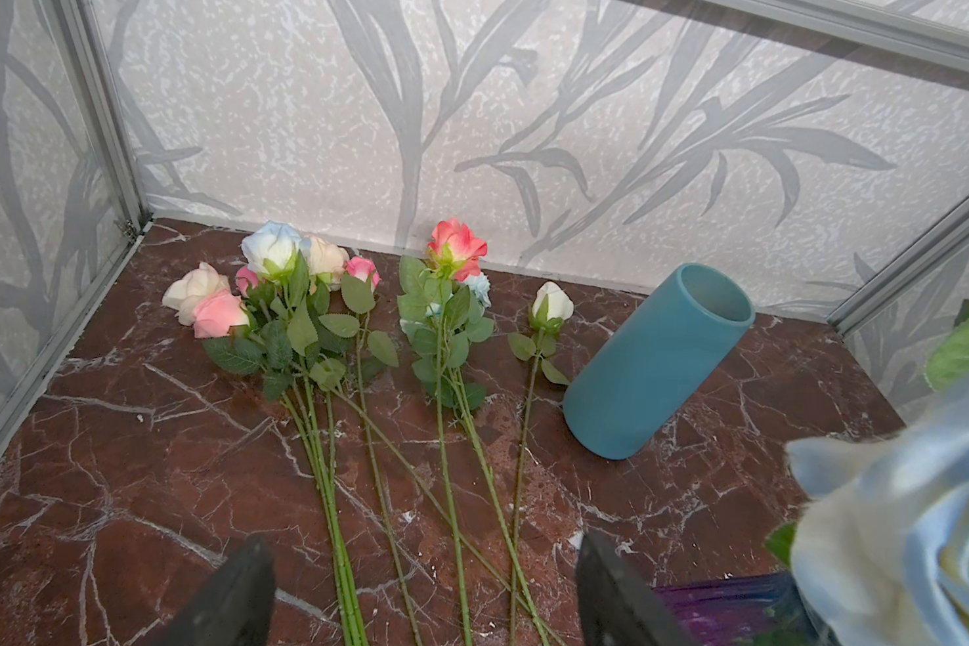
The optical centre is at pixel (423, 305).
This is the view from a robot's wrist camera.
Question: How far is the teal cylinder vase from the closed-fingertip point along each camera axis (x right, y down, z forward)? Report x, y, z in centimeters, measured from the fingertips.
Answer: (21.7, -0.5, 31.8)

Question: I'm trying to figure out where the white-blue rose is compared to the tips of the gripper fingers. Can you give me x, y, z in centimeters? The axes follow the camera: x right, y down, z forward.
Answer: (10.4, -0.9, -0.6)

